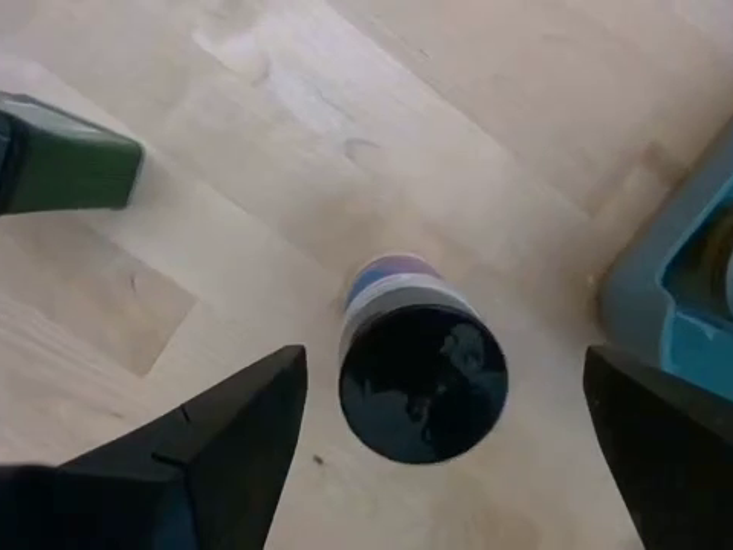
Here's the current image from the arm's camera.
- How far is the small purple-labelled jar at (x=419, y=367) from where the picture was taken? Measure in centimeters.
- Approx. 11.8 centimeters
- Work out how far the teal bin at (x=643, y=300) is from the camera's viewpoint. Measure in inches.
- Approx. 7.2 inches
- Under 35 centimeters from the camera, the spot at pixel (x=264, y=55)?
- Yes
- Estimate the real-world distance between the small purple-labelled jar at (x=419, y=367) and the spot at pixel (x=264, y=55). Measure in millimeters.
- Approx. 162 millimeters
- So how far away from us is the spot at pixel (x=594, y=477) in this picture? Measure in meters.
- Approx. 0.250 meters
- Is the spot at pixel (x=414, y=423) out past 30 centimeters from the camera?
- No
